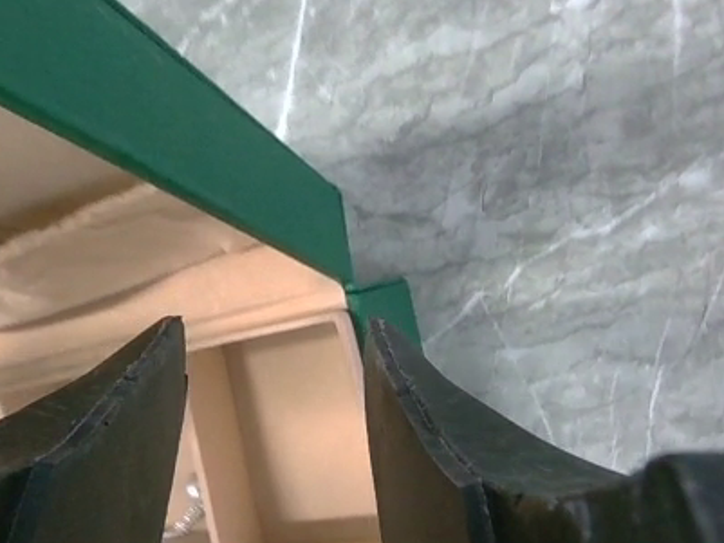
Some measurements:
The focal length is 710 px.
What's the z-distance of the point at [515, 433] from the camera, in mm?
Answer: 90 millimeters
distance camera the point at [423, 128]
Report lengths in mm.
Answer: 242 millimeters
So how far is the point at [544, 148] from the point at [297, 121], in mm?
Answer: 86 millimeters
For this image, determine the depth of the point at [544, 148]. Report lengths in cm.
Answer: 23 centimeters
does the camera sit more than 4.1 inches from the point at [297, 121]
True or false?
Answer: True
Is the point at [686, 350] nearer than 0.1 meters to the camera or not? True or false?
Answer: False
